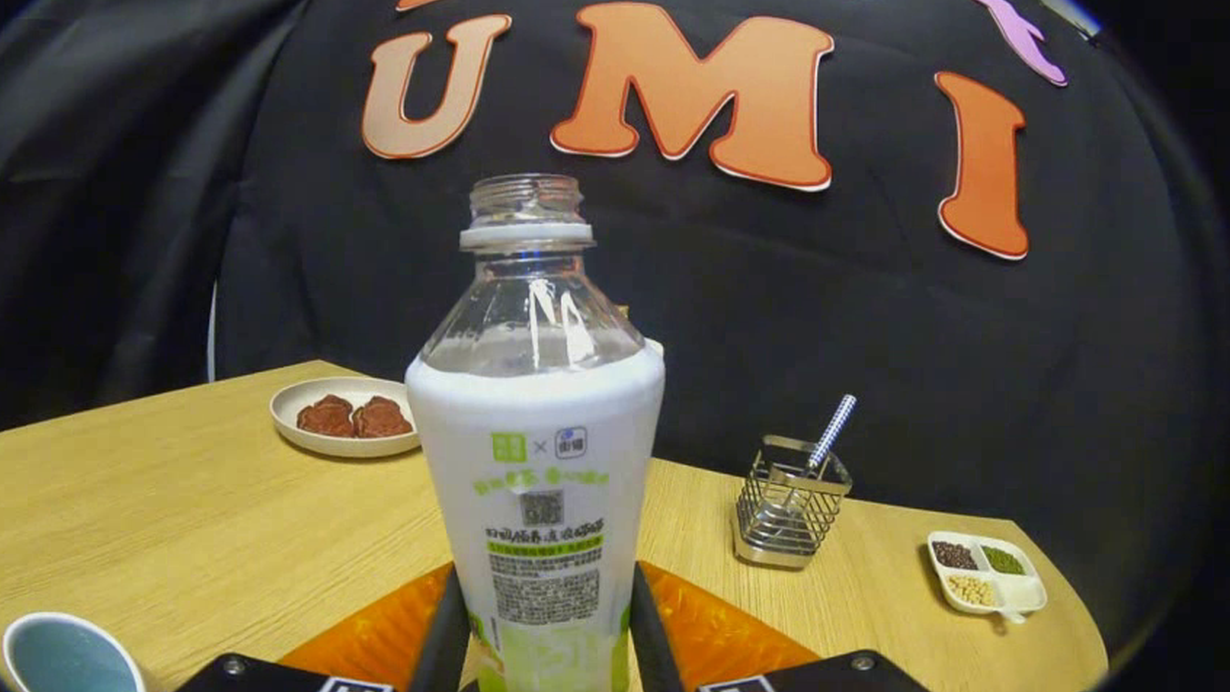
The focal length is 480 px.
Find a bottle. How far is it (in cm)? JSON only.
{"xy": [535, 368], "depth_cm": 8.7}
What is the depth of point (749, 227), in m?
0.473
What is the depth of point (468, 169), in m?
0.604
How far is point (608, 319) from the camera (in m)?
0.100
